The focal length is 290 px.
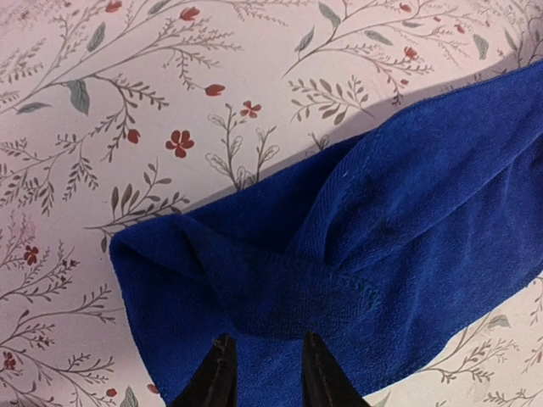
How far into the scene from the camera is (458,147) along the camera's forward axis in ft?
0.51

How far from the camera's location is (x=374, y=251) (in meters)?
0.14

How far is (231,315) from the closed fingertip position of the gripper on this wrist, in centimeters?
4.2

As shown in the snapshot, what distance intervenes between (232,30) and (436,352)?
0.25m

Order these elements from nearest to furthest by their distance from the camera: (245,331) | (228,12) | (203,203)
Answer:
(245,331), (203,203), (228,12)

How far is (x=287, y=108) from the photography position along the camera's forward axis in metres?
0.17

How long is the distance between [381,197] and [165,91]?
0.14m

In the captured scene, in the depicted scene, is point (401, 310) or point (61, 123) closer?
point (401, 310)

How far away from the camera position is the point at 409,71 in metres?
0.17

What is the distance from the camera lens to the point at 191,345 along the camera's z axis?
13.6 centimetres

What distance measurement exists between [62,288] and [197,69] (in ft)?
0.54

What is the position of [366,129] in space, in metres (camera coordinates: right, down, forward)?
(0.059, -0.042, 0.165)

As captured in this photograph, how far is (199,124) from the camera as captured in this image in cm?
16.2

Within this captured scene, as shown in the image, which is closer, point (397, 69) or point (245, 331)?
point (245, 331)

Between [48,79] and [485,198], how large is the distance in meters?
0.33

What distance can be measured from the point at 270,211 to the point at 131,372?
0.413 feet

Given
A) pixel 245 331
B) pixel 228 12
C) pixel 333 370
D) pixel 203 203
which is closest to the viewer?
pixel 333 370

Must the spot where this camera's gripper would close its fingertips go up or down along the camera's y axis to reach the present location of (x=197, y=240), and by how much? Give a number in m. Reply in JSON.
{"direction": "up", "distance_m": 0.032}

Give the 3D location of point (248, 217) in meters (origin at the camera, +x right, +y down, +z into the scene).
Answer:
(-0.011, 0.009, 0.149)

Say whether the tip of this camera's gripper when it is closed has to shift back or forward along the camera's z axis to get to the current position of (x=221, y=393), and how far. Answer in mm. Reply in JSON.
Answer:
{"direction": "back", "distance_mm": 30}

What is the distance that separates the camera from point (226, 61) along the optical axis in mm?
170

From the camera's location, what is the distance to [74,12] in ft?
0.59

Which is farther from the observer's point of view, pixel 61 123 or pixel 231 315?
pixel 61 123

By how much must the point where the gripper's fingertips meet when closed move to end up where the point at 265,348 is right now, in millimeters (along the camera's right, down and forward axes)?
(-2, 25, 42)

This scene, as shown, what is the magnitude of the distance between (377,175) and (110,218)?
15.2cm

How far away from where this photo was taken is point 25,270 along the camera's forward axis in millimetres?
143

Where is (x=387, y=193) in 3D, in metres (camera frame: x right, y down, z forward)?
(0.063, -0.003, 0.146)
